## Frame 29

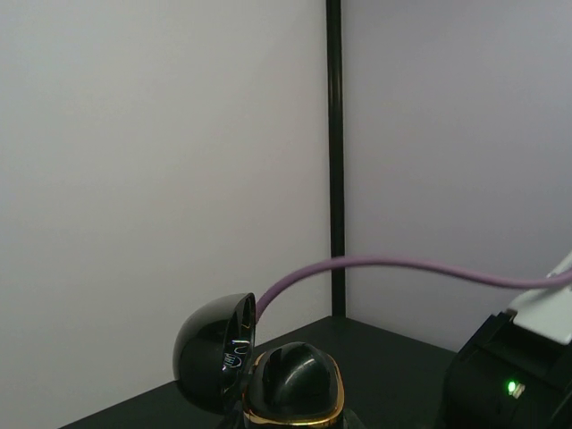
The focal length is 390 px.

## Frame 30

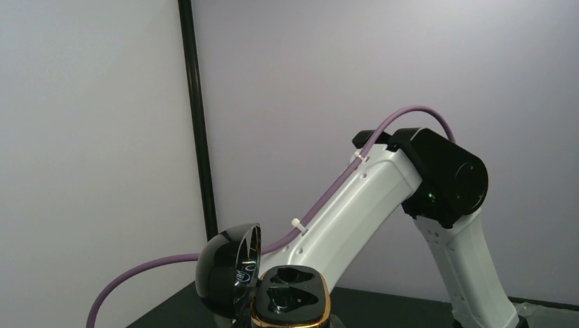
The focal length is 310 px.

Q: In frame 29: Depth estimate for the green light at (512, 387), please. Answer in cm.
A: I'd say 20.4 cm.
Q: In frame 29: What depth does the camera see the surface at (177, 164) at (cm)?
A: It's roughly 75.7 cm from the lens.
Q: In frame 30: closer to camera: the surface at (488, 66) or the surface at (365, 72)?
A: The surface at (488, 66) is closer to the camera.
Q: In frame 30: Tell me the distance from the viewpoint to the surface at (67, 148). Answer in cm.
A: The depth is 63.5 cm.
